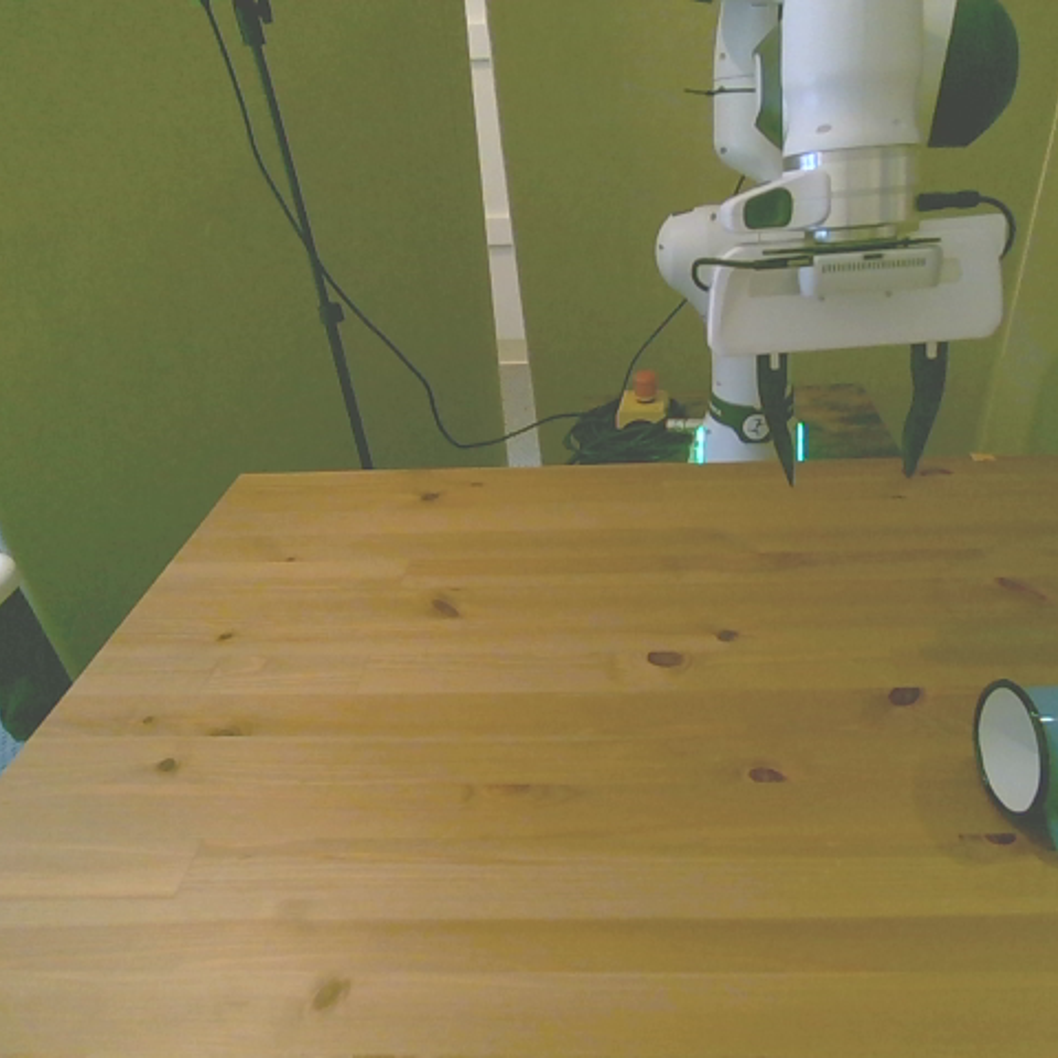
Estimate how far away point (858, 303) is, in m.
0.581
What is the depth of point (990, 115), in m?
0.600
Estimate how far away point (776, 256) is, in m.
0.565
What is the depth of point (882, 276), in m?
0.576
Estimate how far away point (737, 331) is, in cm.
59.2
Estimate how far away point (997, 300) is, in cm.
57.4
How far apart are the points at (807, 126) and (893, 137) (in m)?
0.052
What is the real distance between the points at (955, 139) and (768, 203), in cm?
17.4
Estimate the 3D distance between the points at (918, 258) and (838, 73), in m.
0.127
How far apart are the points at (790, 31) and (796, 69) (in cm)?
2.2
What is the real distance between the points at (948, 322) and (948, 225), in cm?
6.2
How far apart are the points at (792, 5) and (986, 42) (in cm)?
14.7
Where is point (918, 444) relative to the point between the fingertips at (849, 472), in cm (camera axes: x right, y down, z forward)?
4.3, -1.9, -2.2
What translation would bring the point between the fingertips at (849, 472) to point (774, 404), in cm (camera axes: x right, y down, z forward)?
-6.0, -4.7, -2.5
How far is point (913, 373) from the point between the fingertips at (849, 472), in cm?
8.4
